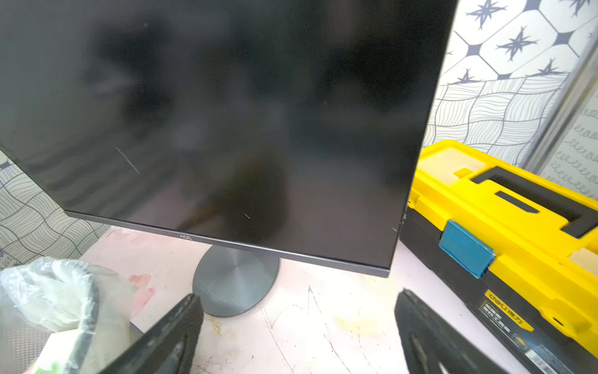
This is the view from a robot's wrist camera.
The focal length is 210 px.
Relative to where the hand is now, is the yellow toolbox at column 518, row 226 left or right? From what I can see, right.
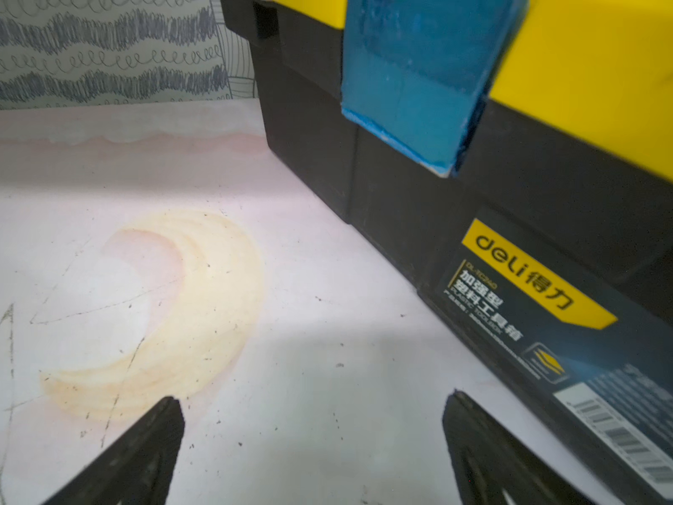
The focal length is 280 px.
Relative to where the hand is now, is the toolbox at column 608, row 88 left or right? From what I can see, right.
